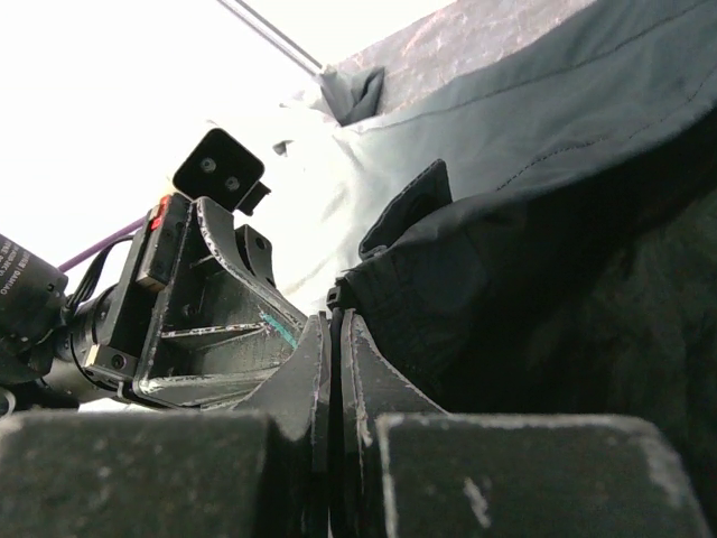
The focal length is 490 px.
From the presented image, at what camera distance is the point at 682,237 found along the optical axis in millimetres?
231

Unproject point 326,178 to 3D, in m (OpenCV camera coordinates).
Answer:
(-0.033, -0.092, 0.495)

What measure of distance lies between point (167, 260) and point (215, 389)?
66 millimetres

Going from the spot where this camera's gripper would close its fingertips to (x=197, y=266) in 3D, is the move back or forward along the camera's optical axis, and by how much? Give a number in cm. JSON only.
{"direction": "forward", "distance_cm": 7.1}

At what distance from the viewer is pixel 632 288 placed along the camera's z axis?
0.785 ft

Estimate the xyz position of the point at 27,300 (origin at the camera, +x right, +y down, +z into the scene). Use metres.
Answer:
(-0.164, 0.016, 0.234)

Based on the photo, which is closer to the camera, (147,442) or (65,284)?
(147,442)

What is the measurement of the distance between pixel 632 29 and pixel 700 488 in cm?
25.2

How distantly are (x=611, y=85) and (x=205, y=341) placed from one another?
27.9 centimetres

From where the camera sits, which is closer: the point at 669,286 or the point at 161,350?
the point at 161,350

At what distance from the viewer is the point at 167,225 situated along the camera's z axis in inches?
8.79

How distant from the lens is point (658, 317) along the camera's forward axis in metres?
0.226

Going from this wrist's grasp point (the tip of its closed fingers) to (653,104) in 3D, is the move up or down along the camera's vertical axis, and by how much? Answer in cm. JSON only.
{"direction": "up", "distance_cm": 10.7}

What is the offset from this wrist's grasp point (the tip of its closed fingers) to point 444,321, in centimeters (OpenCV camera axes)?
(4.2, 0.5, 5.8)

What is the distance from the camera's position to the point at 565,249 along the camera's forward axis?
24.5 centimetres

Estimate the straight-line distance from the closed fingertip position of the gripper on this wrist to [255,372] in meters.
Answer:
0.048

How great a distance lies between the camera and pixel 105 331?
20.2cm

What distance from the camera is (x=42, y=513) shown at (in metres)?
0.030

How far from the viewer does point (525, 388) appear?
26.0 centimetres

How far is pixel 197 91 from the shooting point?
828 millimetres

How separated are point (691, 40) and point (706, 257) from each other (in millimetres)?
124

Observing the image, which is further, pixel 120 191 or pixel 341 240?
pixel 120 191

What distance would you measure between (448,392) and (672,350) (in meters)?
0.106

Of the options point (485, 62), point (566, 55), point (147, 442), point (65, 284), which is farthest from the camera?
point (485, 62)

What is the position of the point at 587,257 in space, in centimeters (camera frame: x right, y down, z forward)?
(12.0, -0.6, 25.6)

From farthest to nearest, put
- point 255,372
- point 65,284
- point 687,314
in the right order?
point 65,284 → point 687,314 → point 255,372

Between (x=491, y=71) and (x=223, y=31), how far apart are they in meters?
0.618
